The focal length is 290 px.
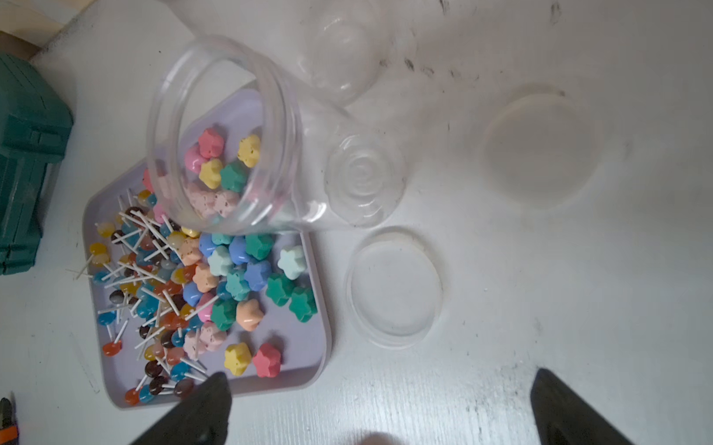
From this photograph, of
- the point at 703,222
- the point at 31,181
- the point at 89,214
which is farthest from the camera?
the point at 31,181

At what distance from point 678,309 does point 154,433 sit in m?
0.209

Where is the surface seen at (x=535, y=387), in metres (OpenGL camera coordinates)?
(0.057, -0.049, -0.091)

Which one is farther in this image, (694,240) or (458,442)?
(458,442)

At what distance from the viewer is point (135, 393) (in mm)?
325

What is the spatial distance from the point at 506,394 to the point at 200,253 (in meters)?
0.261

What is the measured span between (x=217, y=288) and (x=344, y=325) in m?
0.122

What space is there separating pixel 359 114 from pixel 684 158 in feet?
0.586

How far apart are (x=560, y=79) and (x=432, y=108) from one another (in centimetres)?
7.1

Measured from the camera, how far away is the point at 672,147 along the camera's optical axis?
0.435ft

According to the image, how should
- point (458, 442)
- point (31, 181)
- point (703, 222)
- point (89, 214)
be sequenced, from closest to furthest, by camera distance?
point (703, 222) → point (458, 442) → point (89, 214) → point (31, 181)

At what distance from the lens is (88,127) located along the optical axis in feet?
1.275

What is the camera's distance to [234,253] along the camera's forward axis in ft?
0.801

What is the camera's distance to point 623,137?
14.1 cm

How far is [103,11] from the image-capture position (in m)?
0.376

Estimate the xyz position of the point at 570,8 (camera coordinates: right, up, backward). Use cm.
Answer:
(11.6, 10.8, -15.2)

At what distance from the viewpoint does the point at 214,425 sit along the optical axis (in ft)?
0.294

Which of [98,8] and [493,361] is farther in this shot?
[98,8]

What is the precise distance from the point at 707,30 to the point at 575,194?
8.7cm

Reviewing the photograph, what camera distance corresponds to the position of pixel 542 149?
0.518 ft

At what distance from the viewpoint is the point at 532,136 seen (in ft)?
0.525

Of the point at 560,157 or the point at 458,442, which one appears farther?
the point at 458,442

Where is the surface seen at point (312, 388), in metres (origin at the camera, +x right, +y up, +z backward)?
(-0.033, -0.119, -0.228)
